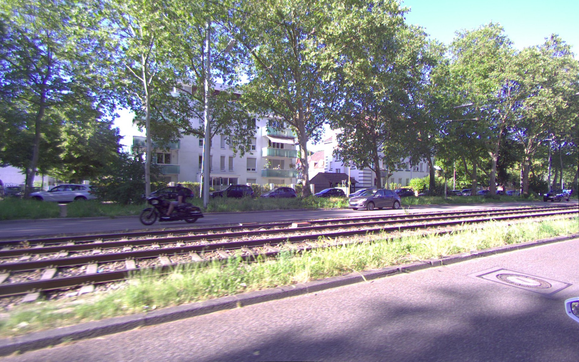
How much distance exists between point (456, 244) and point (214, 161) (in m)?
36.3

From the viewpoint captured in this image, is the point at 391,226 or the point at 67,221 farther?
the point at 67,221

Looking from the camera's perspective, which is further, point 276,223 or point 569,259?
point 276,223

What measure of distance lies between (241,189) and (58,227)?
11.6m

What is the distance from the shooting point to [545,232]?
8.62 m

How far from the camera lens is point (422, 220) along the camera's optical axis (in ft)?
45.3

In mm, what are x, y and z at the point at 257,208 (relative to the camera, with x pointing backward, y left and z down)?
(-19582, 2235, 1626)

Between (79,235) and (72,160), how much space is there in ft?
86.0

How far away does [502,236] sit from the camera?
7.69 metres

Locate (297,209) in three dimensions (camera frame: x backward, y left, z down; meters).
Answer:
(-20.92, -0.40, 1.77)

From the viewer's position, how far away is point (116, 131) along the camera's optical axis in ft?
110

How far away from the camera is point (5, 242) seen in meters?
8.03

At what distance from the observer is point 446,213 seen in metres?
17.5

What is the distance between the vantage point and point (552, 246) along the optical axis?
7.46 metres

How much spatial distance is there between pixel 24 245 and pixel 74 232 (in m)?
1.94

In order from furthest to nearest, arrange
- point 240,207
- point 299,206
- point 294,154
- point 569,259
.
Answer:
point 294,154
point 299,206
point 240,207
point 569,259

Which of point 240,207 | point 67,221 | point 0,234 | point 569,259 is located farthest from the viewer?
point 240,207

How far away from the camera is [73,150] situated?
29.0 metres

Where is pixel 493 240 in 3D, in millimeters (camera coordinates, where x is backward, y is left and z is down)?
(-7312, -4980, 1350)

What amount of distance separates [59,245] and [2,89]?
15.0m

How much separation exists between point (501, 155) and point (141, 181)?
54771mm

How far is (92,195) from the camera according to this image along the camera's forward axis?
63.8 feet
